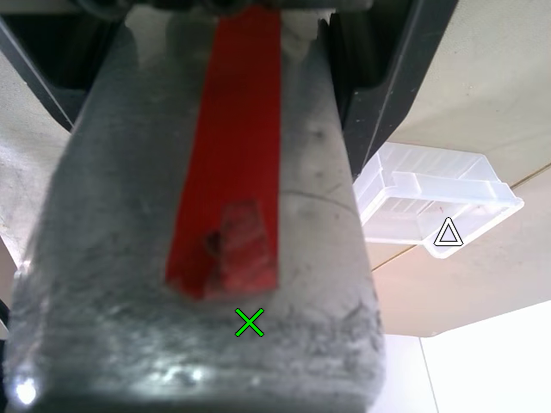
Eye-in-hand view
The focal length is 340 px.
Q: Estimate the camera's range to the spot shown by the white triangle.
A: 270 millimeters
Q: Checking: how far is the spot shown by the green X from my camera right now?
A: 50 millimeters
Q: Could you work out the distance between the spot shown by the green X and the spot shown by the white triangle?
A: 264 millimeters
